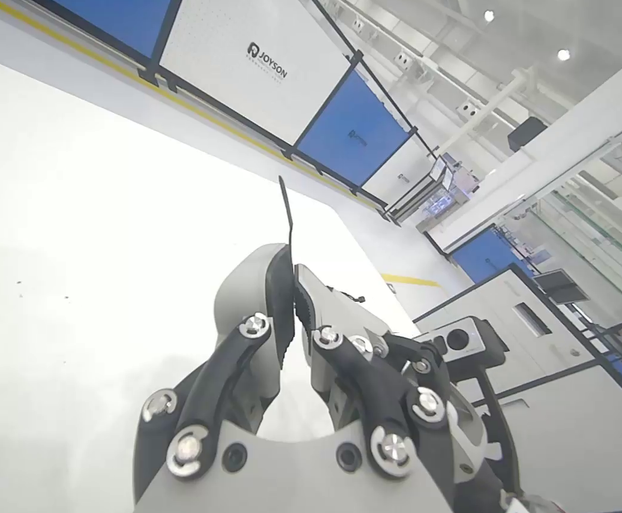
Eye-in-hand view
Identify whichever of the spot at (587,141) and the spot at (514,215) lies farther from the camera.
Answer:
the spot at (514,215)
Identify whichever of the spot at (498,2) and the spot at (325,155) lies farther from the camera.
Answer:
the spot at (498,2)
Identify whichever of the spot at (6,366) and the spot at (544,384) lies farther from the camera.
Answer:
the spot at (544,384)
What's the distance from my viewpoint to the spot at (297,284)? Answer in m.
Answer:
about 0.12 meters
